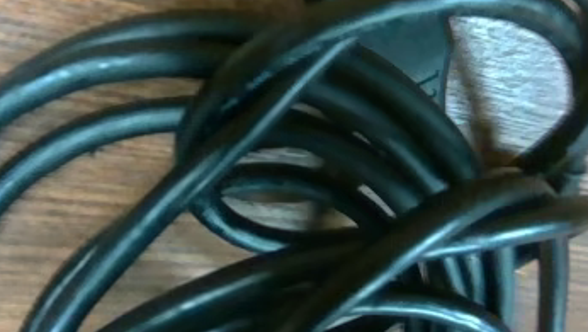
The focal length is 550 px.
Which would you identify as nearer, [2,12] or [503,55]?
[2,12]

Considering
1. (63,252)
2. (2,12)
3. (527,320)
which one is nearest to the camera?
(2,12)

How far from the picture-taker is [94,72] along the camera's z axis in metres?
0.082

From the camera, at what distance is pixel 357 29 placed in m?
0.076

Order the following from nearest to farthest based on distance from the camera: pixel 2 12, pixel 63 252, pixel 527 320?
1. pixel 2 12
2. pixel 63 252
3. pixel 527 320

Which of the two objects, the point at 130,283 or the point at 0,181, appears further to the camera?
the point at 130,283

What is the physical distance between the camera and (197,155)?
0.080 m

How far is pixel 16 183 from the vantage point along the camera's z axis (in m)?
0.087

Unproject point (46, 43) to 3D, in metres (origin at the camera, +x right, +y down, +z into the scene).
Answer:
(-0.039, -0.019, 0.084)

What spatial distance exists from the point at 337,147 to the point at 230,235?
2.5cm

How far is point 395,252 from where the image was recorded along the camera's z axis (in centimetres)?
8.4

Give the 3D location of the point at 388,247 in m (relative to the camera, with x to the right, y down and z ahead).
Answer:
(0.014, 0.012, 0.084)

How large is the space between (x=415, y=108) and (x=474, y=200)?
1.7 centimetres

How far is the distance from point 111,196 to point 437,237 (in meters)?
0.057

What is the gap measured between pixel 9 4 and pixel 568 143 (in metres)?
0.098

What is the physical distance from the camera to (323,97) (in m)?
0.085

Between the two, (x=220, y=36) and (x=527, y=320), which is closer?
(x=220, y=36)

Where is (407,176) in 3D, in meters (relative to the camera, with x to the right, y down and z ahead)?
(0.019, 0.002, 0.094)

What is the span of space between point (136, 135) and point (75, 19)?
20mm

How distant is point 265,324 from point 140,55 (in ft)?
0.151

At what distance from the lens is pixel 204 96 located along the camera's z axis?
8.1cm

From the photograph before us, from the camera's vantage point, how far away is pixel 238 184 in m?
0.094

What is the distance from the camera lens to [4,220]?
0.094 meters
